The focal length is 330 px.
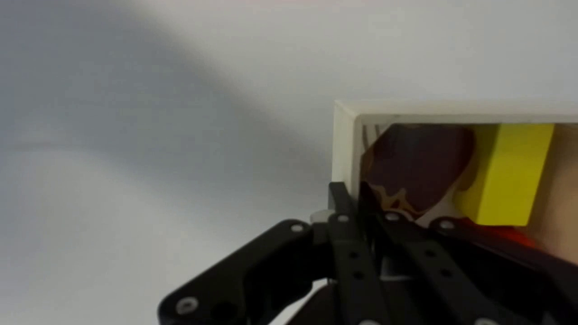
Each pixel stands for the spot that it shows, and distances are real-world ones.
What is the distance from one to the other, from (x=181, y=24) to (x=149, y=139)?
11.2 centimetres

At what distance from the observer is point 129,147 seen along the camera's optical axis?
0.308 meters

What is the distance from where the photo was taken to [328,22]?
1.122 ft

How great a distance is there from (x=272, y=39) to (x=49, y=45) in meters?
0.198

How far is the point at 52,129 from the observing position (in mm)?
294

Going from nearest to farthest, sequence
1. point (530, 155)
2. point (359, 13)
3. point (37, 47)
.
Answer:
point (530, 155) → point (37, 47) → point (359, 13)

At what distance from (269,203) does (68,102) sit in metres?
0.205

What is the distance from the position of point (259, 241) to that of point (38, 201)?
0.280 metres

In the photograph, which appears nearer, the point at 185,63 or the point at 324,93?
the point at 185,63

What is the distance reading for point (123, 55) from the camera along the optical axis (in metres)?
0.303

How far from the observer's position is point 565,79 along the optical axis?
410 millimetres

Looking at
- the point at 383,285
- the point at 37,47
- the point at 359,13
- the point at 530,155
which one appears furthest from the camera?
the point at 359,13

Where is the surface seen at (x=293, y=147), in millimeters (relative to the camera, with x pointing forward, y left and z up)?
(341, -2, 17)

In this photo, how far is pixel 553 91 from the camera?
0.407m

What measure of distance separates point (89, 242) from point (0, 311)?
0.301 ft

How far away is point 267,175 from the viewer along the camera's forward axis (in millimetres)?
337

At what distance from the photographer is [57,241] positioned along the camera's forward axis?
299 mm

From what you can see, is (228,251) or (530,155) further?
(228,251)

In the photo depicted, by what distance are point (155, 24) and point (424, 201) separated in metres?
0.278

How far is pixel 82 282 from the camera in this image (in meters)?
0.305

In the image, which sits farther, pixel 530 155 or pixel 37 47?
pixel 37 47

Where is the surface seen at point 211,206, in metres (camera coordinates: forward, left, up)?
(0.326, 0.079, -0.041)

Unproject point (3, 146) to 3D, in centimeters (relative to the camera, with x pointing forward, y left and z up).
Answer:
(28.7, 24.9, 1.6)
